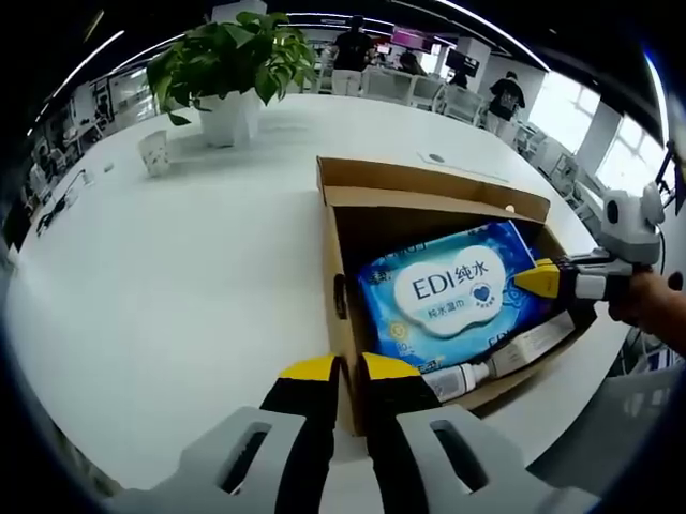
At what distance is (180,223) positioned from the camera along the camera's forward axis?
0.251 metres

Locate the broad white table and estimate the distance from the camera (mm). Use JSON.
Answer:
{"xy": [161, 289], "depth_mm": 188}

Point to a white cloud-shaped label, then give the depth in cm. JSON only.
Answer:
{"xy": [456, 291], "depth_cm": 17.5}

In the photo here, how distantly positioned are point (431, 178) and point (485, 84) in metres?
5.986

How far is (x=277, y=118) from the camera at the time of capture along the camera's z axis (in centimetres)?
53.3

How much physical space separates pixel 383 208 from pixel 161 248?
0.280 metres

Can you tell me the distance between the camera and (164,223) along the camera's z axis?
0.810 ft

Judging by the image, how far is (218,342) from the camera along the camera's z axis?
17.2 cm

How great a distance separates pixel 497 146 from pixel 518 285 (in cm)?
93.9

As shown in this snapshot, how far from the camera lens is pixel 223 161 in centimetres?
36.0

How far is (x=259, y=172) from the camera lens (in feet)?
1.121

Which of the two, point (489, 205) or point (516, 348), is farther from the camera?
point (489, 205)

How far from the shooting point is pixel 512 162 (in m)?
0.667

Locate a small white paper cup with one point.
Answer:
(155, 154)

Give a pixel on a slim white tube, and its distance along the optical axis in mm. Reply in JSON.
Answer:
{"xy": [504, 359], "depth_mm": 150}

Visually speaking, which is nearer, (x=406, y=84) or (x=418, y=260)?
(x=418, y=260)

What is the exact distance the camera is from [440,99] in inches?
83.97

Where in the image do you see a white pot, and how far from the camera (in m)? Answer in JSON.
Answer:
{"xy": [229, 120], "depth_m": 0.348}

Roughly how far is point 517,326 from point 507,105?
360.7cm

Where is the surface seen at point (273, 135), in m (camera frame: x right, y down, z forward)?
(-0.177, -0.275, 0.449)

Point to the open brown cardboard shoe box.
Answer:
(429,203)

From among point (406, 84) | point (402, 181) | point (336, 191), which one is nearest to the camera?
point (336, 191)

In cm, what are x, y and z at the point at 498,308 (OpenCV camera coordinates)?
(12.7, 4.6, 16.0)
